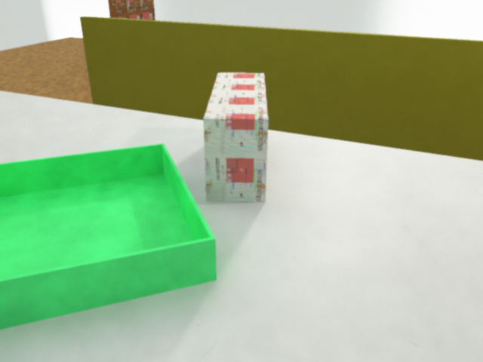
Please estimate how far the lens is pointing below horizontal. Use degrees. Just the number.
27

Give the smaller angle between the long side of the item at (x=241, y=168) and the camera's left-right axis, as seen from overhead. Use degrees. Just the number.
89

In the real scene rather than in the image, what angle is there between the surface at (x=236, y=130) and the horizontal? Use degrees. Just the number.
90

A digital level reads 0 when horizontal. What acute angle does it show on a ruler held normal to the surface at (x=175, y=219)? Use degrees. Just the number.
90

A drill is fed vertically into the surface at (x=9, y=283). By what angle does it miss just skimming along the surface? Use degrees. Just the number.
1

